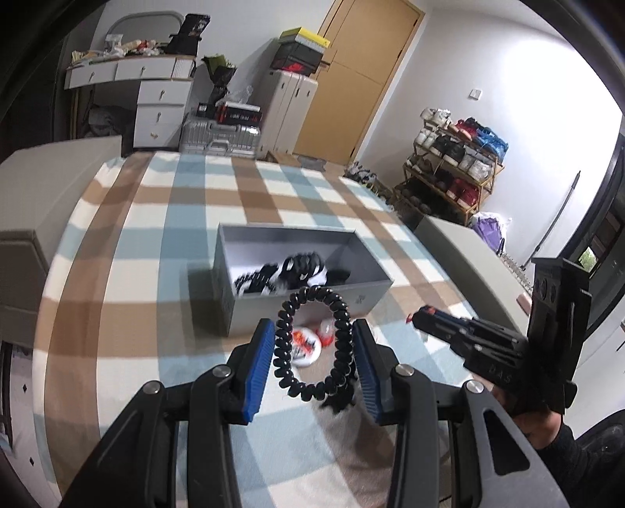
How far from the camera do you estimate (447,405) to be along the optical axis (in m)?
0.061

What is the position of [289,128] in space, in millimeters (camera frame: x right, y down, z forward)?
(-163, -952, 1449)

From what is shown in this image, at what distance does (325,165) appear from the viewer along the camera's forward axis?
2.198 metres

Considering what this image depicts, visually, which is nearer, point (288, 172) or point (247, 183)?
point (247, 183)

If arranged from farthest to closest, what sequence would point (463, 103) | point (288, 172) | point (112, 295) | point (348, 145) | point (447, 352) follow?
point (348, 145) > point (463, 103) > point (288, 172) > point (447, 352) > point (112, 295)

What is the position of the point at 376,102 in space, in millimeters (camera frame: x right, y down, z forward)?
(640, -1669, 1956)

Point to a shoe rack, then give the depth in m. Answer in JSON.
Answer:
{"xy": [457, 172], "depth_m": 1.324}

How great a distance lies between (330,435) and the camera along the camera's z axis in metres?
0.173

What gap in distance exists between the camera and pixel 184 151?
43.73 inches

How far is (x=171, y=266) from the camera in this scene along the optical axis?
24.2 centimetres

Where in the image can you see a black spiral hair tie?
[313,344]

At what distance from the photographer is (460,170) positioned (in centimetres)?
122.6

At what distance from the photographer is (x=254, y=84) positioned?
1.487m

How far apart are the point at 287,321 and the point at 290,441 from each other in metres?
0.120

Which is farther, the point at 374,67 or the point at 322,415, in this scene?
the point at 374,67

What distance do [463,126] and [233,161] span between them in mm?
1522

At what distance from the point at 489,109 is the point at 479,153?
518 millimetres

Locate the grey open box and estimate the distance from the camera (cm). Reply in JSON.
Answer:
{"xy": [234, 301], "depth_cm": 17.4}

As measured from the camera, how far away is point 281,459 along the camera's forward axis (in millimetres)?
145

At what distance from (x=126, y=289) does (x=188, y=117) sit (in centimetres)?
136.5
